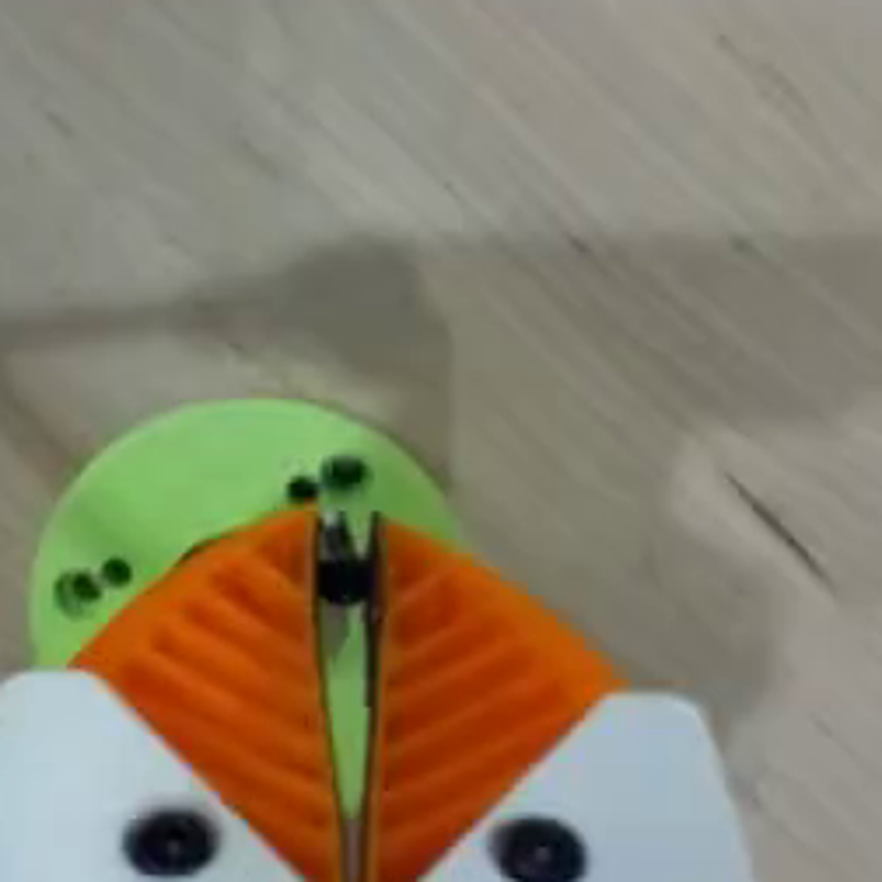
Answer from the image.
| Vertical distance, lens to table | 26 cm |
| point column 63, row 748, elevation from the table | 15 cm |
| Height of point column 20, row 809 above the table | 15 cm |
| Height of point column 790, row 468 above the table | 0 cm |
